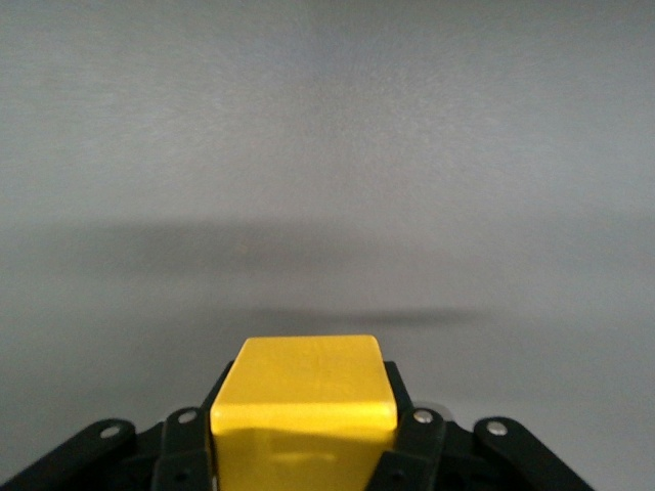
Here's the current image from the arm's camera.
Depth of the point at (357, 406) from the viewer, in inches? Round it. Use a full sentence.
Relative to the camera, the point at (357, 406) sits at a depth of 4 inches.
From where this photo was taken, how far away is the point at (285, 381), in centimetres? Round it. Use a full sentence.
Looking through the camera, the point at (285, 381) is about 12 centimetres away.
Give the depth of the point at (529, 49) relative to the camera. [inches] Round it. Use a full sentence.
The depth of the point at (529, 49) is 8 inches.
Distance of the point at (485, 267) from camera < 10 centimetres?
No.
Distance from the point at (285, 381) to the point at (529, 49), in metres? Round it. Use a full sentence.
A string stretched from the point at (529, 49) to the point at (285, 381) would measure 0.20 metres.
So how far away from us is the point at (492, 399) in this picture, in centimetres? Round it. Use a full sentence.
From the viewpoint of this photo, the point at (492, 399) is 24 centimetres away.
